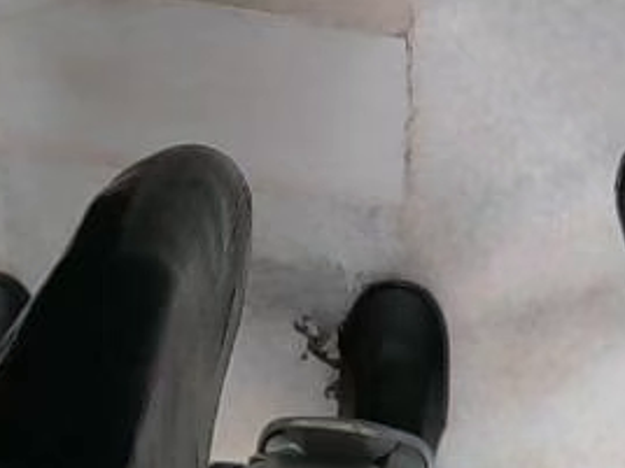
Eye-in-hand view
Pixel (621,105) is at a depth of 60.5 cm.
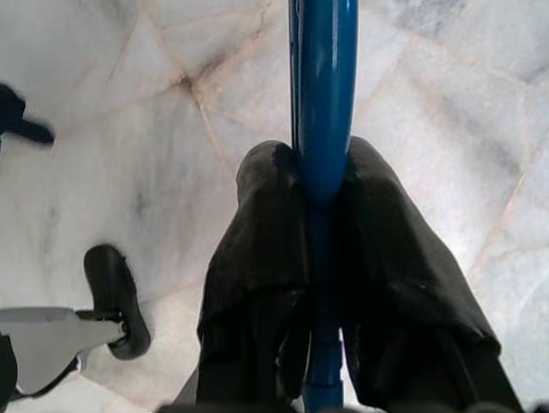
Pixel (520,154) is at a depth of 63.1 cm.
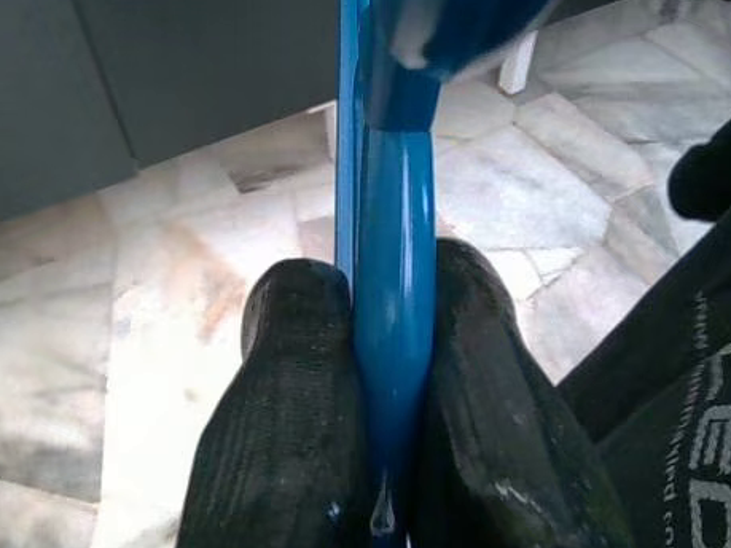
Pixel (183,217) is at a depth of 110.7 cm.
